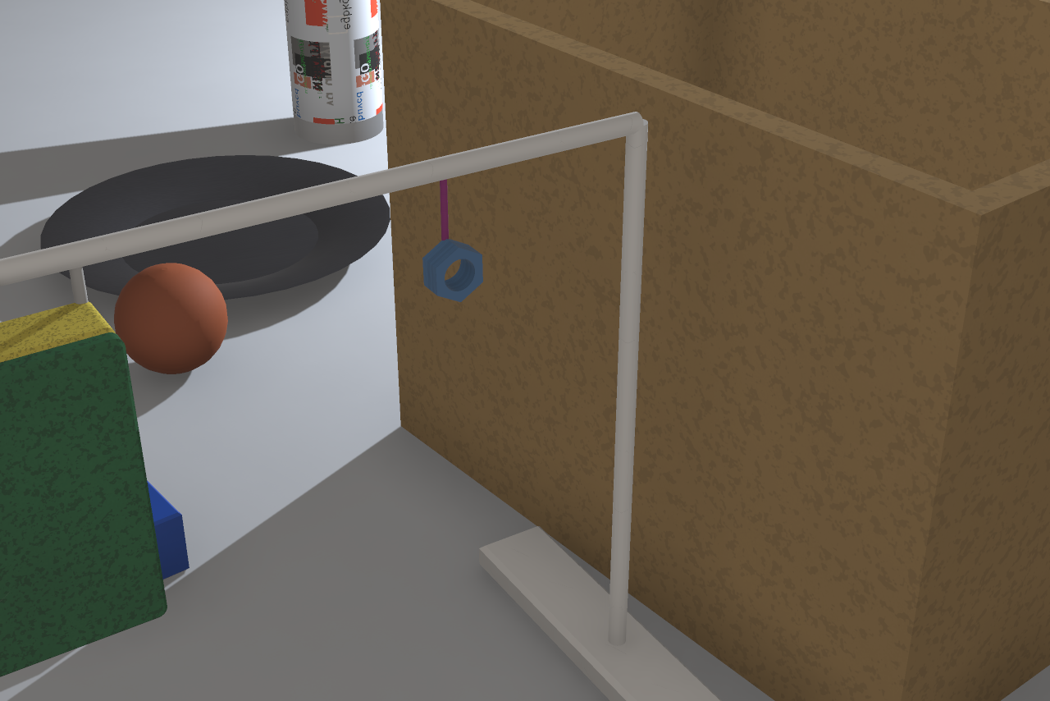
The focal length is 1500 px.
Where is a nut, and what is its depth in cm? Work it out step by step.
Pixel: (463, 277)
Edge pixels: (431, 291), (473, 248)
Span in pixels = sqrt((473 - 431)^2 + (291 - 248)^2) = 60 px
True span: about 1.8 cm
Distance = focal length * true span / span in pixels = 1500 * 1.8 / 60 = 45.0 cm
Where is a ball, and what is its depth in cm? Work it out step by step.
Pixel: (171, 318)
Edge pixels: (145, 269), (197, 366)
Span in pixels = sqrt((197 - 145)^2 + (366 - 269)^2) = 110 px
True span: about 5.5 cm
Distance = focal length * true span / span in pixels = 1500 * 5.5 / 110 = 75.0 cm
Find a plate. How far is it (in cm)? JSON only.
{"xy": [229, 253], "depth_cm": 88.9}
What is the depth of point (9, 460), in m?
0.378
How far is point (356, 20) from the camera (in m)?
1.010
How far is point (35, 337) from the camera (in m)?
0.381
